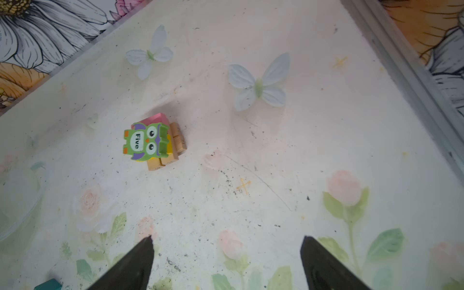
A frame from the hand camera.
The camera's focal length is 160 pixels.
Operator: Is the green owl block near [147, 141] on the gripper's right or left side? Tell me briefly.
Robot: My answer: left.
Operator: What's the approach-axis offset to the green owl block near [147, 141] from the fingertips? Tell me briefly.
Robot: Approximately 16.5 cm.
